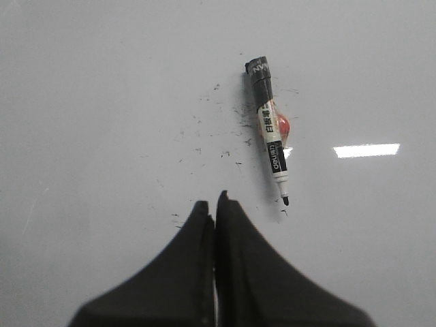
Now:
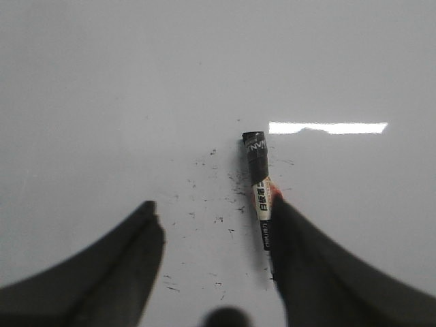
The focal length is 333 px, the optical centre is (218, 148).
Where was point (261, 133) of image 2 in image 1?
[263, 57]
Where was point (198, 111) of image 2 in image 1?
[200, 48]
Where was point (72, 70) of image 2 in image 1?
[78, 20]
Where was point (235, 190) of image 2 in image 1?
[240, 123]
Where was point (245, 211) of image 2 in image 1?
[252, 143]
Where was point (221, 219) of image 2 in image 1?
[227, 153]
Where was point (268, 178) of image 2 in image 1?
[272, 101]
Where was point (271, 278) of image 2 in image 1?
[283, 209]
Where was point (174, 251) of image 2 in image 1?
[182, 189]
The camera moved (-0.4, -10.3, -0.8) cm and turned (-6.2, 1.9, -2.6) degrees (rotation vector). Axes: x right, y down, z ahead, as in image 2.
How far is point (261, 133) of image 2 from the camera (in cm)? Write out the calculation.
Same point in image 1: (263, 57)
Lens distortion: small
With the camera's turn undone = (263, 57) rotated by (6.2, -1.9, 2.6) degrees = (258, 19)
Parallax in y = 19 - 133 = -114 px
Pixels from centre = 19 - 148 = -129 px
Depth = (focal length × move down - pixels from centre × move ahead) / parallax = (333 × (-10.3) - (-129) × (-0.8)) / (-114) = (-3429.9 - 103.2) / (-114) = -3533.1 / (-114) = 31.0 cm
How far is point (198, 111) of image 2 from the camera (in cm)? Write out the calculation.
Same point in image 1: (200, 48)
Lens distortion: small
With the camera's turn undone = (200, 48) rotated by (6.2, -1.9, 2.6) degrees = (194, 6)
Parallax in y = 6 - 111 = -105 px
Pixels from centre = 6 - 148 = -142 px
Depth = (focal length × move down - pixels from centre × move ahead) / parallax = (333 × (-10.3) - (-142) × (-0.8)) / (-105) = (-3429.9 - 113.6) / (-105) = -3543.5 / (-105) = 33.7 cm
